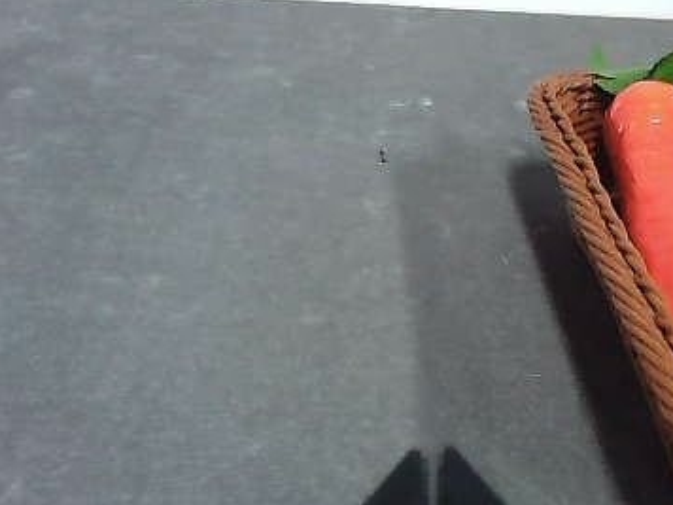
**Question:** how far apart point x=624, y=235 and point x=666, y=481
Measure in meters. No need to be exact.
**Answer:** ~0.08 meters

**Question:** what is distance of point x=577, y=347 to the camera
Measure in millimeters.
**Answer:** ~334 millimeters

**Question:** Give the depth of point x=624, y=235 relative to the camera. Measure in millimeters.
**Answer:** ~283 millimeters

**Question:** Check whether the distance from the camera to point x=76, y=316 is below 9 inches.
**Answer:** no

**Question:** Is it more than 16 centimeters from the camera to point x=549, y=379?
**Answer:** yes

